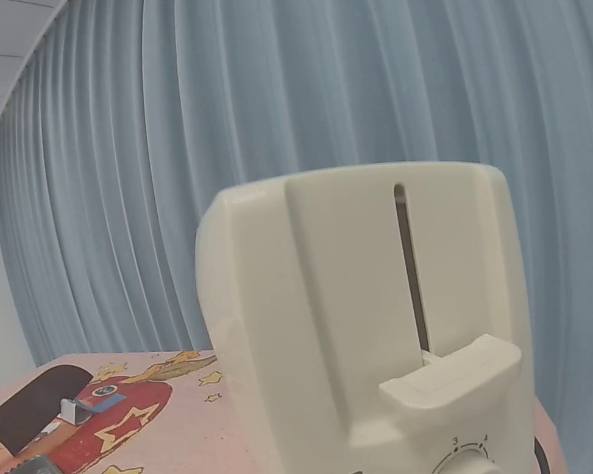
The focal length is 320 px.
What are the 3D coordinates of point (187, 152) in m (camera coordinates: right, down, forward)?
(-0.395, -0.312, 1.173)

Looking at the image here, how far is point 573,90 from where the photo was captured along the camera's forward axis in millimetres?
561

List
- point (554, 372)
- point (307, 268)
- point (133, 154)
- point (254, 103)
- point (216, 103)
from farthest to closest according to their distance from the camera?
point (133, 154), point (216, 103), point (254, 103), point (554, 372), point (307, 268)

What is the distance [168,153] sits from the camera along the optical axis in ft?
4.024

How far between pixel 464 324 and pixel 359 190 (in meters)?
0.058

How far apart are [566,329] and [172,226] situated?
4.413 feet

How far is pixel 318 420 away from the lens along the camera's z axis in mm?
80

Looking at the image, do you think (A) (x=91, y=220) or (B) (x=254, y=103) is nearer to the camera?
(B) (x=254, y=103)

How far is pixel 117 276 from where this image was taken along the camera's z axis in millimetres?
1581

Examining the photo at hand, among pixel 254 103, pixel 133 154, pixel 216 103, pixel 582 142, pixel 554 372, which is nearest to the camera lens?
pixel 582 142

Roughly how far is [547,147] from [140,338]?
1.796 meters

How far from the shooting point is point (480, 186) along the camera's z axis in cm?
10.5

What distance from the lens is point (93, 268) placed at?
1.689m

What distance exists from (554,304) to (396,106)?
2.194 ft

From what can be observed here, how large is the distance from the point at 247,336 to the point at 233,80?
3.654 ft

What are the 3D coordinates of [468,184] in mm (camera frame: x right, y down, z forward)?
(60, -21, 104)

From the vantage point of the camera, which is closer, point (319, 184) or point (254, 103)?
point (319, 184)

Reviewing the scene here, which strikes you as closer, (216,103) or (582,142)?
(582,142)

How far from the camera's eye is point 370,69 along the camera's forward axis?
0.834 metres

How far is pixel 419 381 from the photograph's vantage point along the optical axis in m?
0.081

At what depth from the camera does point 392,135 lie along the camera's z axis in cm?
82.2

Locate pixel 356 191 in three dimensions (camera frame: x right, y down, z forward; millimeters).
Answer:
(17, -13, 92)
